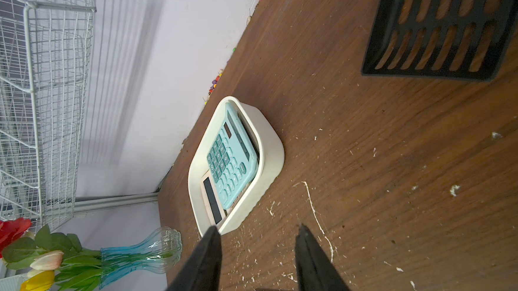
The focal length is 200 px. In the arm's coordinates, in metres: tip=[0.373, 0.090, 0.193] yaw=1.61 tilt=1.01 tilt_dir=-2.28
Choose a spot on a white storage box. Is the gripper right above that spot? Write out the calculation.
White storage box: pixel (269, 145)
Going straight down, the gripper lands at: (387, 195)
Error right in the picture ≈ -0.132 m
Error up in the picture ≈ 0.054 m
Picture right, in the arm's axes = (cos(yaw), sin(yaw)) = (cos(1.61), sin(1.61)) = (-0.039, 0.999)
Picture up, in the arm's axes = (-sin(yaw), cos(yaw)) = (-0.999, -0.039)
Move = error right × picture right + error up × picture up = -0.132 × (-0.039, 0.999) + 0.054 × (-0.999, -0.039) = (-0.049, -0.134) m
Target = tip + move = (0.373, 0.090) + (-0.049, -0.134) = (0.324, -0.044) m
Length of the move = √((-0.049)² + (-0.134)²) = 0.143 m
Lined up (within 0.02 m)? 0.143 ≥ 0.02, so no
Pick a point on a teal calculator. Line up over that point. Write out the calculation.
Teal calculator: pixel (231, 157)
Going straight down, the gripper lands at: (387, 195)
Error right in the picture ≈ -0.211 m
Error up in the picture ≈ 0.037 m
Picture right, in the arm's axes = (cos(yaw), sin(yaw)) = (cos(1.61), sin(1.61)) = (-0.039, 0.999)
Picture up, in the arm's axes = (-sin(yaw), cos(yaw)) = (-0.999, -0.039)
Move = error right × picture right + error up × picture up = -0.211 × (-0.039, 0.999) + 0.037 × (-0.999, -0.039) = (-0.029, -0.212) m
Target = tip + move = (0.373, 0.090) + (-0.029, -0.212) = (0.344, -0.122) m
Length of the move = √((-0.029)² + (-0.212)²) = 0.214 m
Lined up to begin with (within 0.02 m)? 0.214 ≥ 0.02, so no
